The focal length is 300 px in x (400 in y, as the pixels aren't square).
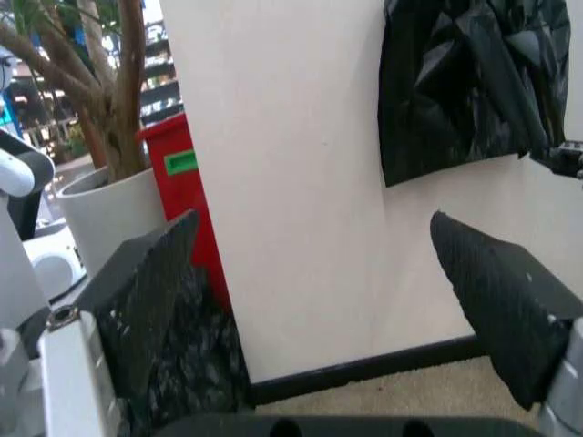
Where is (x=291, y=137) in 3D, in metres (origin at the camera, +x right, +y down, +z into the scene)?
(0.006, -0.130, 0.615)

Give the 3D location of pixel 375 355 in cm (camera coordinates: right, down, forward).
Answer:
(22.8, 26.8, 77.4)

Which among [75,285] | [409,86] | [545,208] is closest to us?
[409,86]

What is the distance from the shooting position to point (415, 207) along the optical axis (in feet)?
2.16

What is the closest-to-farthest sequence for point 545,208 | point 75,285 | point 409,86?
point 409,86, point 545,208, point 75,285

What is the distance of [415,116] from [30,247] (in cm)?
187.5

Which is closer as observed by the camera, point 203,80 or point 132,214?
point 203,80

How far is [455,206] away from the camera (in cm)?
65.9

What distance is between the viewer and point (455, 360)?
2.514 feet

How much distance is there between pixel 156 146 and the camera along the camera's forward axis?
761mm

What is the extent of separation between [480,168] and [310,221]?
38.0cm

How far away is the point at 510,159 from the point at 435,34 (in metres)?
0.29

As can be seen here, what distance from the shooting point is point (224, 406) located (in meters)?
0.68

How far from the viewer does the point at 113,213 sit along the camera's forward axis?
81.7cm

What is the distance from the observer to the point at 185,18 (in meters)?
0.55

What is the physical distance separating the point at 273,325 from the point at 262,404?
18.7 centimetres

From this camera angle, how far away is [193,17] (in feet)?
1.81

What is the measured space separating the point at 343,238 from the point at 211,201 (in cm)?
30.5

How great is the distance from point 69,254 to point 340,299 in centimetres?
152.7

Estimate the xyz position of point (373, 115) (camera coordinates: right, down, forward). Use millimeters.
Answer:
(174, -161, 603)

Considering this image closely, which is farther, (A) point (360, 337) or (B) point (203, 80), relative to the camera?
(A) point (360, 337)

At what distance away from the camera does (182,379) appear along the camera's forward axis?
64.1cm

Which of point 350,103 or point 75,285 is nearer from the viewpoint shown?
point 350,103
